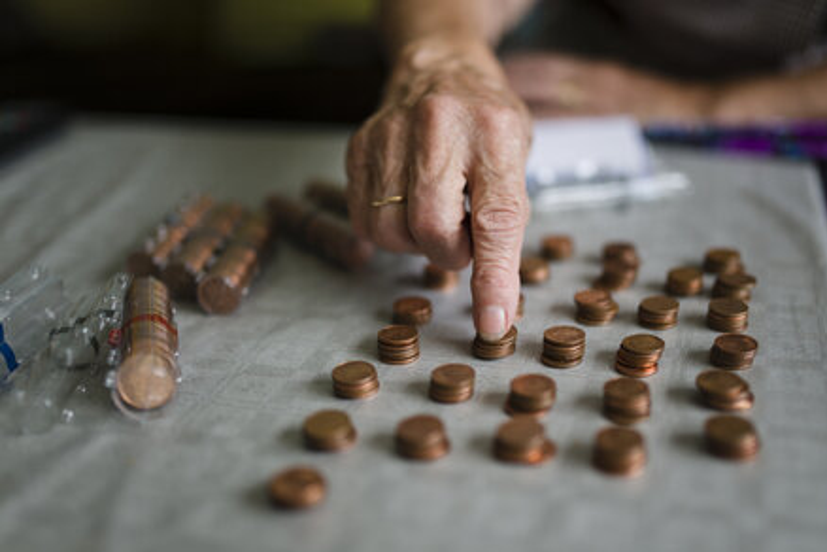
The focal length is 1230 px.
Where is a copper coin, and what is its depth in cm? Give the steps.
Location: (146, 379)
Opposite edges: (121, 399), (172, 356)
Size in pixels = sqrt((172 - 121)**2 + (399 - 356)**2) = 67 px
True size ~ 2.0 cm
Distance = focal length * true size / size in pixels = 1230 * 2.0 / 67 = 36.7 cm
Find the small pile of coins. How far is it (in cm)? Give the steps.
Location: (724, 390)
Opposite edges: (695, 379), (752, 401)
Size in pixels = sqrt((752 - 695)**2 + (401 - 379)**2) = 61 px
True size ~ 1.8 cm
Distance = focal length * true size / size in pixels = 1230 * 1.8 / 61 = 36.3 cm
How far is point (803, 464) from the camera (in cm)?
33.9
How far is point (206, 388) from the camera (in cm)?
38.5
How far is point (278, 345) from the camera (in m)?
0.413
